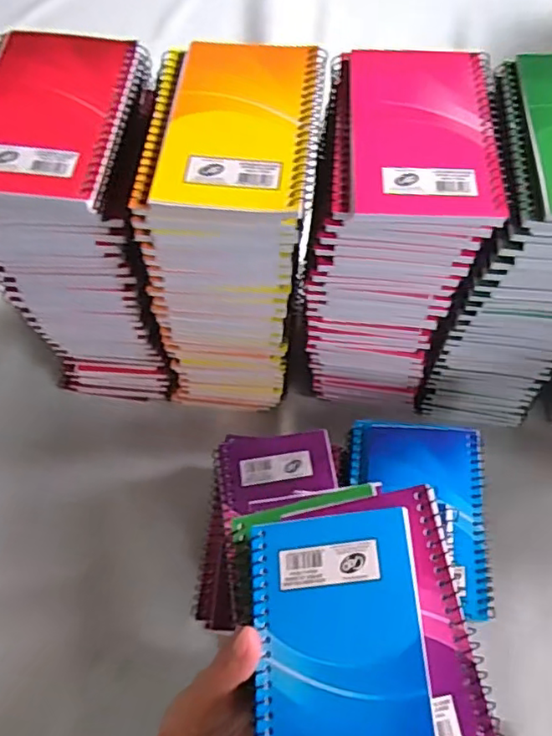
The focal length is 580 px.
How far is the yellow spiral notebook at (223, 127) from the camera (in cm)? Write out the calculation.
Edges: (149, 203), (317, 47)
Physical size ≈ 13.5 cm
Size in the image = √((317 - 149)² + (203 - 47)²) = 229 px
Distance from the camera = focal length × physical size / size in the image = 580 × 13.5 / 229 = 34.2 cm
